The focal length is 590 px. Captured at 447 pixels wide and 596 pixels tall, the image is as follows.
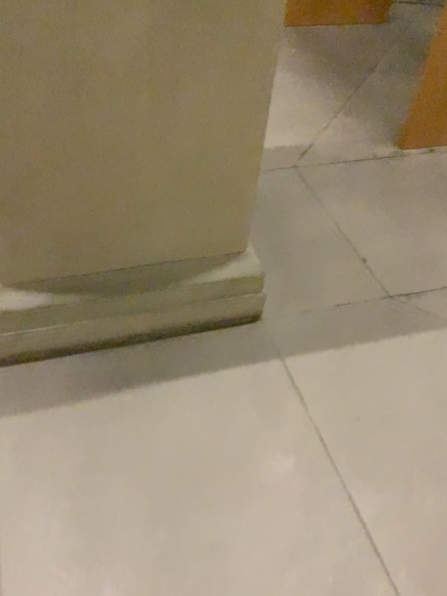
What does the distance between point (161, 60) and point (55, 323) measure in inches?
31.0

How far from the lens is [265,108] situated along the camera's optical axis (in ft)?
4.82

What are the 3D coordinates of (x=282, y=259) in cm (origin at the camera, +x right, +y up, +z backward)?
(21, 14, -216)

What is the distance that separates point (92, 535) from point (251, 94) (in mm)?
1112

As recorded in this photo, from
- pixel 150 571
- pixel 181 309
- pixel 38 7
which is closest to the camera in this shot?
pixel 38 7

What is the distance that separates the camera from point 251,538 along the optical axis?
1.42 meters

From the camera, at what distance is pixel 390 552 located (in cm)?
143

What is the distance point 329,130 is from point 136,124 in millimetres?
1756

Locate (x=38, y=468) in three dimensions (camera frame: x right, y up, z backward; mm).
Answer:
(-461, -426, -1491)

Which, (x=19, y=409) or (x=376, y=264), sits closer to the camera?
(x=19, y=409)

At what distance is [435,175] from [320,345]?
1265 mm

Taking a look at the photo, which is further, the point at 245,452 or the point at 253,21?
the point at 245,452

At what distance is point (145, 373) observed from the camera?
1739 millimetres

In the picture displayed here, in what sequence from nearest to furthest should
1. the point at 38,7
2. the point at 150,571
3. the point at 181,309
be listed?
the point at 38,7 → the point at 150,571 → the point at 181,309

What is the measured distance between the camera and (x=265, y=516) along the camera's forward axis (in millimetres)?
1464

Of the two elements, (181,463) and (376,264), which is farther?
(376,264)

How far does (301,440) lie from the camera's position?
1.63 m

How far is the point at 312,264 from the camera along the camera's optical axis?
2.16 meters

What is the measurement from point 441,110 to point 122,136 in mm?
1885

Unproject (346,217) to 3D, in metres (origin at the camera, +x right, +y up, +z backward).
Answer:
(0.50, 0.33, -2.40)

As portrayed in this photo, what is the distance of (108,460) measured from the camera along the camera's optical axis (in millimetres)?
1530

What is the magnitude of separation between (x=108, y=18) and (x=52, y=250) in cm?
62

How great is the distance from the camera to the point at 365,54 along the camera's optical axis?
366 cm
